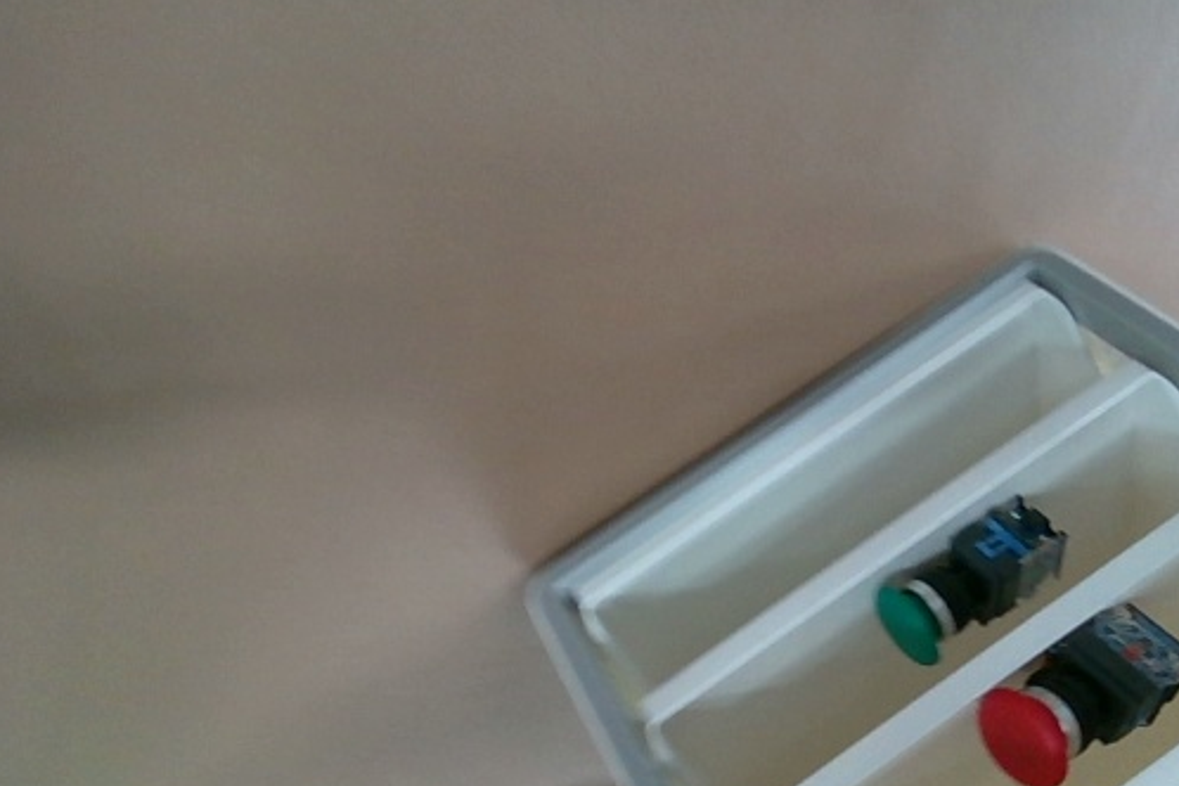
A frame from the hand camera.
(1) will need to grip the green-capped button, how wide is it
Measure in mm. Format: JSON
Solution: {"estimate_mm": 36}
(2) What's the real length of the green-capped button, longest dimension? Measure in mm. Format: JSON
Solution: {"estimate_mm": 81}
